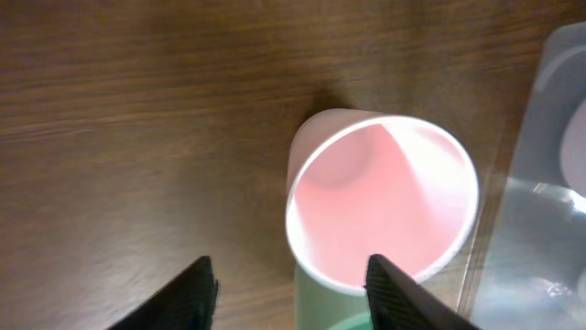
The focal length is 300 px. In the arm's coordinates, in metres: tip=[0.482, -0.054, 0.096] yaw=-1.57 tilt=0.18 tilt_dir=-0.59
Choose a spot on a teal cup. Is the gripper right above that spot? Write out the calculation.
Teal cup: pixel (334, 307)
Where the gripper would land: (277, 169)
Offset right in the picture ≈ 0.024 m
Offset up in the picture ≈ -0.044 m
Picture right, in the arm's axes = (cos(yaw), sin(yaw)) = (cos(-1.57), sin(-1.57)) = (0.001, -1.000)
Picture up, in the arm's axes = (-sin(yaw), cos(yaw)) = (1.000, 0.001)
Move = offset right × picture right + offset up × picture up = 0.024 × (0.001, -1.000) + (-0.044) × (1.000, 0.001) = (-0.044, -0.024) m
Target = tip + move = (0.482, -0.054) + (-0.044, -0.024) = (0.438, -0.078) m
Distance to move = √((-0.044)² + (-0.024)²) = 0.050 m
Lined up (within 0.02 m)? 0.050 ≥ 0.02, so no
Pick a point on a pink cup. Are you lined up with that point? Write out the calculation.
Pink cup: pixel (385, 198)
Where the gripper would land: (277, 169)
Offset right in the picture ≈ 0.058 m
Offset up in the picture ≈ -0.005 m
Picture right, in the arm's axes = (cos(yaw), sin(yaw)) = (cos(-1.57), sin(-1.57)) = (0.001, -1.000)
Picture up, in the arm's axes = (-sin(yaw), cos(yaw)) = (1.000, 0.001)
Move = offset right × picture right + offset up × picture up = 0.058 × (0.001, -1.000) + (-0.005) × (1.000, 0.001) = (-0.005, -0.058) m
Target = tip + move = (0.482, -0.054) + (-0.005, -0.058) = (0.477, -0.112) m
Distance to move = √((-0.005)² + (-0.058)²) = 0.058 m
Lined up (within 0.02 m)? 0.058 ≥ 0.02, so no
